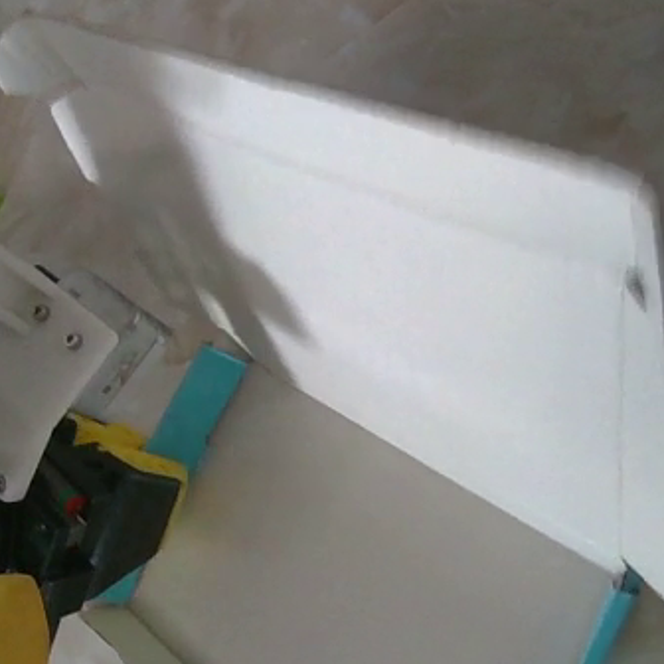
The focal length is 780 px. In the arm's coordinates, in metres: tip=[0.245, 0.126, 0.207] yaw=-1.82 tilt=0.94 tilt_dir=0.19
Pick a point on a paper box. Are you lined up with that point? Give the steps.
Paper box: at (370, 597)
Going straight down, the gripper lands at: (662, 614)
Error right in the image ≈ -0.108 m
Error up in the image ≈ 0.008 m
Image right, in the arm's axes = (cos(yaw), sin(yaw)) = (cos(-1.82), sin(-1.82)) = (-0.247, -0.969)
Image up, in the arm's axes = (-sin(yaw), cos(yaw)) = (0.969, -0.247)
Move = error right · image right + error up · image up = -0.108 · (-0.247, -0.969) + 0.008 · (0.969, -0.247) = (0.034, 0.103) m
Target = tip + move = (0.245, 0.126) + (0.034, 0.103) = (0.279, 0.229) m
Distance to move = √(0.034² + 0.103²) = 0.108 m
Lined up (within 0.02 m)? 0.108 ≥ 0.02, so no
